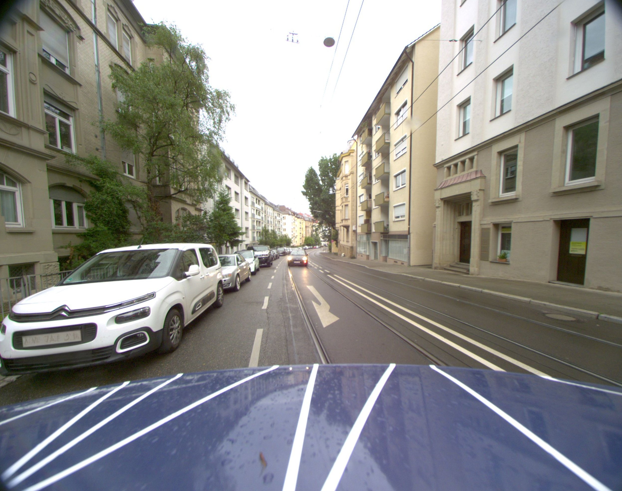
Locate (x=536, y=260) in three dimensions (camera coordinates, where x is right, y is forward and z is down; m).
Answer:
(8.48, 8.27, 0.58)

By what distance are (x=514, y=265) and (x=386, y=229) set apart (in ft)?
39.7

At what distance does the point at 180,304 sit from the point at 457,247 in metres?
14.2

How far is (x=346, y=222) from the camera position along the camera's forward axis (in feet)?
119

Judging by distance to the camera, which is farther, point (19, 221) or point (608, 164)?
point (19, 221)

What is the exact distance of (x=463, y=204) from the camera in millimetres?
12551

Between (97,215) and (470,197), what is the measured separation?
1858 cm

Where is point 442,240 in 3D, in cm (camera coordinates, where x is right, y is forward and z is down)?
(778, 1322, -31)

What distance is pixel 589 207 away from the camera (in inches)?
271

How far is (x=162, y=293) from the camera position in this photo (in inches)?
139

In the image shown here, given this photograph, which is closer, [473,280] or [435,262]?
[473,280]

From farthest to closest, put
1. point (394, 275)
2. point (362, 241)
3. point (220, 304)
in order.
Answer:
point (362, 241) → point (394, 275) → point (220, 304)

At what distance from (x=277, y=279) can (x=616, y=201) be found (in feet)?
41.2

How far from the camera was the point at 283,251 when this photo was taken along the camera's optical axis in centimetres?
4712

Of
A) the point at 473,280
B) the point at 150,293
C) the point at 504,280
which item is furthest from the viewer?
the point at 473,280

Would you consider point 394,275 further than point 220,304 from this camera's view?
Yes

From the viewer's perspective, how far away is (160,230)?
11.7m

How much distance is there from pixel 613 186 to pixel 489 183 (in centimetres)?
408

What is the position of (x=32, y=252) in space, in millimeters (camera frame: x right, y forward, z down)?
(-8956, 7532, 224)

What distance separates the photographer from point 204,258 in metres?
5.84

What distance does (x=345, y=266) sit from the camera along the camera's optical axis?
1942 cm

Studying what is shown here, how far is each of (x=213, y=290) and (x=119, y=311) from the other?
2.87 metres

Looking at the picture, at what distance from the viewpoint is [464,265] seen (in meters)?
12.5
